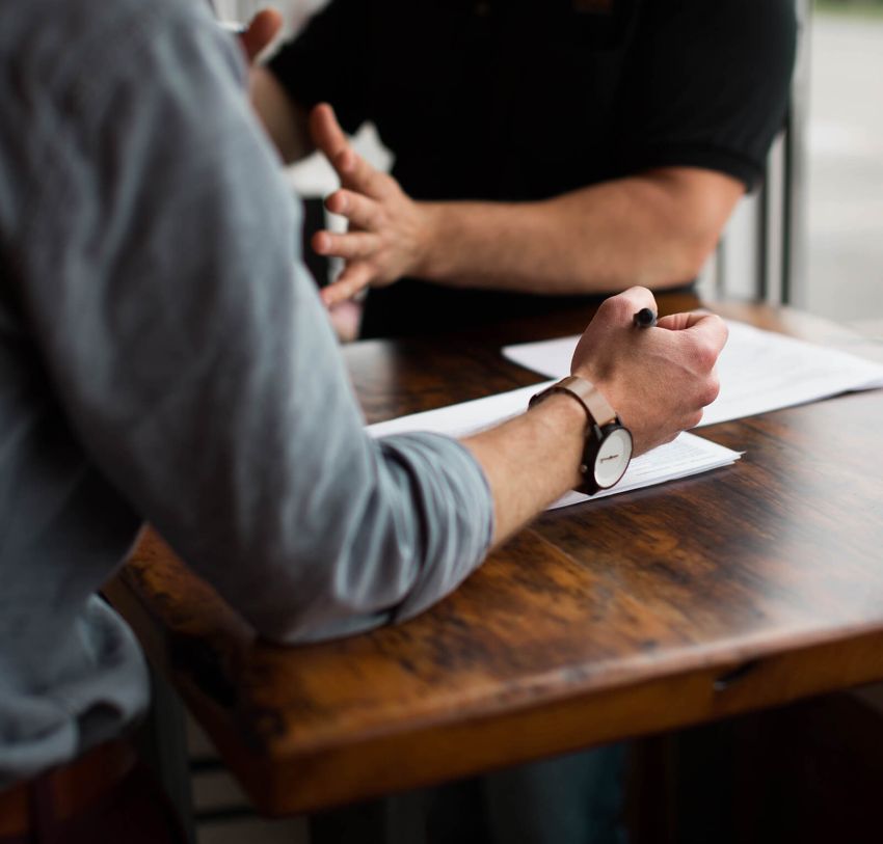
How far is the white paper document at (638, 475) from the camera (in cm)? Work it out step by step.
Endpoints: (368, 426), (741, 454)
Actual size ≈ 37.0 cm
Apparent size = √((741 - 368)² + (454 - 426)²) = 374 px
Focal length ≈ 1040 px
Depth = focal length × actual size / apparent size = 1040 × 37.0 / 374 = 102.9 cm
